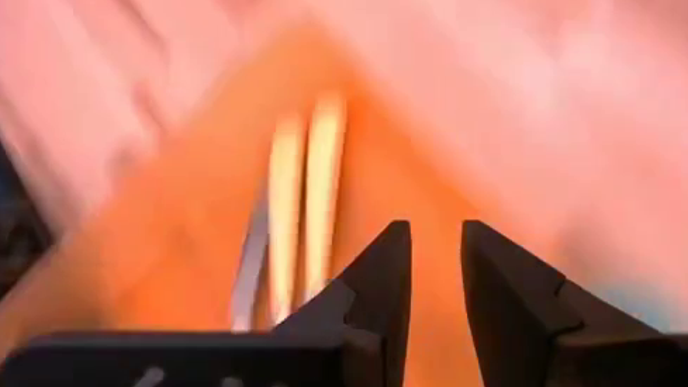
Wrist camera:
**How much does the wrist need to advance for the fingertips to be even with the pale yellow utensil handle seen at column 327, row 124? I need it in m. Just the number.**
0.16

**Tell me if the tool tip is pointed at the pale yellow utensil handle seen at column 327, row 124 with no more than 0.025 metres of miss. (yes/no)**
No

